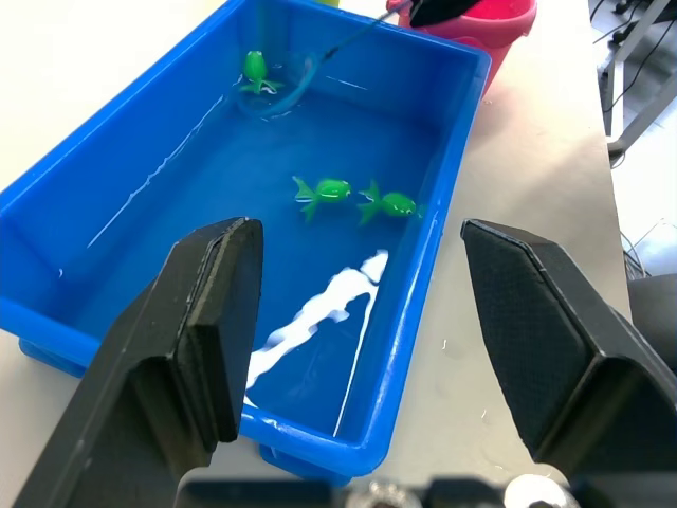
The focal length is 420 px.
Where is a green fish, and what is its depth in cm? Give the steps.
Position in the image: (332, 191)
Edges: (297, 200), (339, 180)
Size in the image = √((339 - 297)² + (200 - 180)²) = 47 px
True size ≈ 2.9 cm
Depth = focal length × true size / size in the image = 420 × 2.9 / 47 = 25.9 cm
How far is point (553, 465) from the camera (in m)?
0.06
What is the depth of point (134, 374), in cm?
5.2
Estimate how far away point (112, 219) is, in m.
0.22
